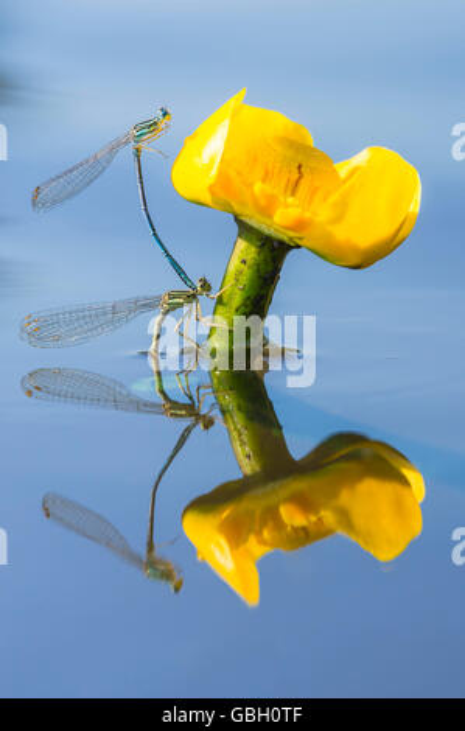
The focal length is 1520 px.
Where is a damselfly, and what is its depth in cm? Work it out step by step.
Position in the image: (101, 319)
Opposite edges: (20, 333), (207, 294)
Apparent size = sqrt((207 - 20)**2 + (333 - 294)**2) = 191 px
Physical size ~ 3.6 cm
Distance from the camera = focal length * physical size / apparent size = 1520 * 3.6 / 191 = 28.6 cm
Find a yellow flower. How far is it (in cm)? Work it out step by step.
Position in the image: (299, 184)
Opposite edges: (184, 143), (411, 224)
Apparent size = sqrt((411 - 184)**2 + (224 - 143)**2) = 241 px
Physical size ~ 4.0 cm
Distance from the camera = focal length * physical size / apparent size = 1520 * 4.0 / 241 = 25.2 cm
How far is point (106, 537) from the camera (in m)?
0.206
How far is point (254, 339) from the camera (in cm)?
27.8
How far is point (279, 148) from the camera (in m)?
0.251
